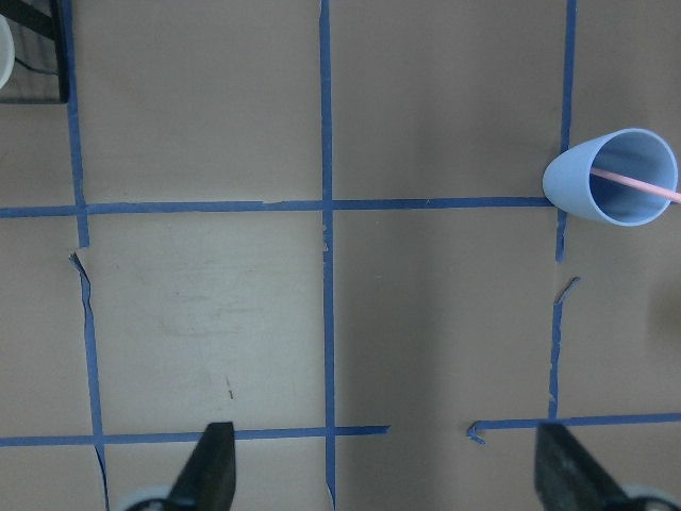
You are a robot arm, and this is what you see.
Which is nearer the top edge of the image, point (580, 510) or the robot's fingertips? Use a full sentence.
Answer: The robot's fingertips are nearer the top of the image than point (580, 510).
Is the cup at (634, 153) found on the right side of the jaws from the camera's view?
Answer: yes
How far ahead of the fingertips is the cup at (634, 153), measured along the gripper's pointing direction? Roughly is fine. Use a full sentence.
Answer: The fingertips would draw level with the cup at (634, 153) after a forward move of 11 in.
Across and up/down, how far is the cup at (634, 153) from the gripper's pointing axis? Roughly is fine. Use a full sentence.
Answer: Aligning the claw with the cup at (634, 153) in the gripper frame takes 10 in to the right and 5 in up.
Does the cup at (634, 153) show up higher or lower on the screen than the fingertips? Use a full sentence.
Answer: The cup at (634, 153) is higher in the picture.
